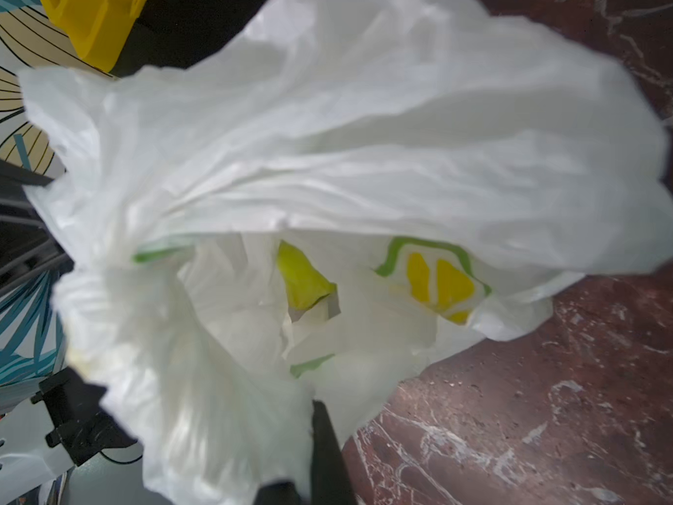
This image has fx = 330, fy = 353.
[INFO] Vertical direction from the gripper's centerline to the bag @ x=348, y=143 in wrist view: Up.
[INFO] lateral correction for the bag @ x=348, y=143: 0.3 inches to the right.
[INFO] depth to the bag @ x=348, y=143: 2.1 inches.
